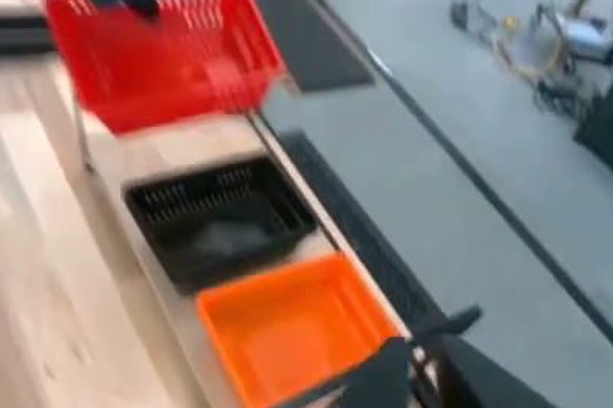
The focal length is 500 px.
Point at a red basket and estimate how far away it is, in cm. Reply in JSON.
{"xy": [170, 68], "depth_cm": 43.8}
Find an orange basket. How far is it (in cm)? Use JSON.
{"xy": [297, 323], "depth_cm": 49.9}
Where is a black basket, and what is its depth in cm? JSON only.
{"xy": [224, 217], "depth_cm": 55.4}
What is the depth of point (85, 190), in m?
0.57
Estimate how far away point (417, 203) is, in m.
2.02
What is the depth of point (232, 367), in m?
0.40
